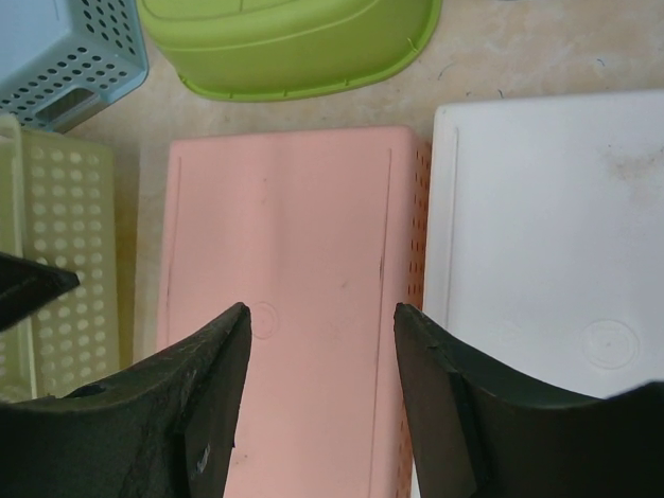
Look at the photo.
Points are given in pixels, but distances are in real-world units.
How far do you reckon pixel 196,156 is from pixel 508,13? 26.1 cm
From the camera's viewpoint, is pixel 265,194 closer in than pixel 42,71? yes
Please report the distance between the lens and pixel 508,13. 31.6 cm
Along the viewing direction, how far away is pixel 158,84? 44.5 cm
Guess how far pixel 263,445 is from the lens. 27.9 cm
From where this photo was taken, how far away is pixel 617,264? 20.9 cm
